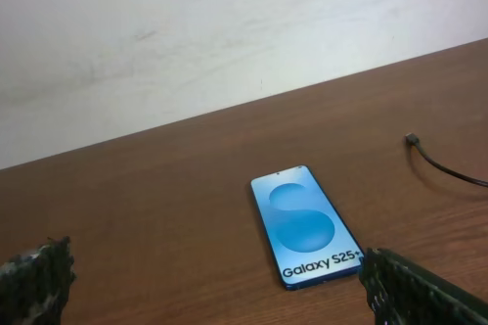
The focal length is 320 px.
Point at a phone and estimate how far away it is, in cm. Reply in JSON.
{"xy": [317, 252], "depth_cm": 29.3}
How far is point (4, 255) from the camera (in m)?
0.415
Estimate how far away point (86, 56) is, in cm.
56.0
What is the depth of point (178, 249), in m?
0.348
